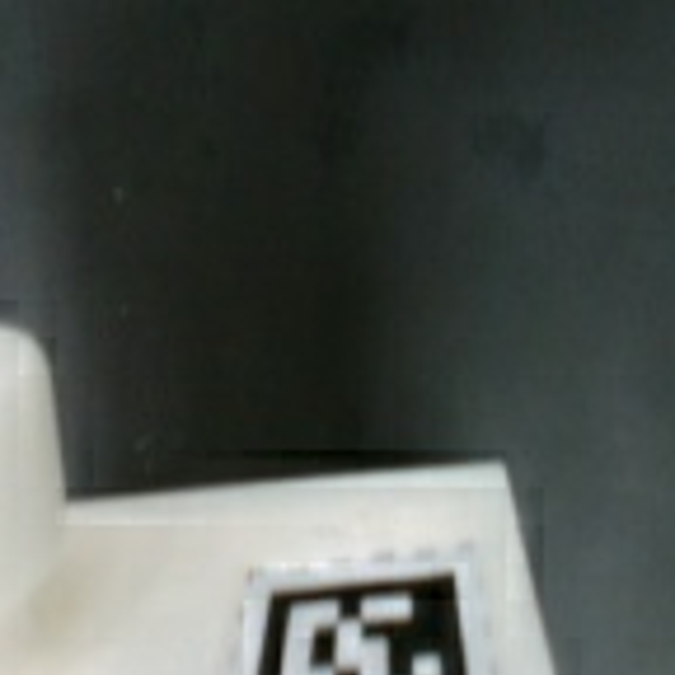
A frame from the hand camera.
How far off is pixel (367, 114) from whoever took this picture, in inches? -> Its depth is about 5.4in.
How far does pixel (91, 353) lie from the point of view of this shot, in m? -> Looks like 0.148m.
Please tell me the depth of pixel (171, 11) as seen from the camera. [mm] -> Close to 136mm.
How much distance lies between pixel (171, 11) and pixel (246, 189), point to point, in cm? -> My estimate is 2.1cm.
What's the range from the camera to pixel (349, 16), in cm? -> The camera is 13.4cm from pixel (349, 16).
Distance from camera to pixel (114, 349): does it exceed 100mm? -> Yep
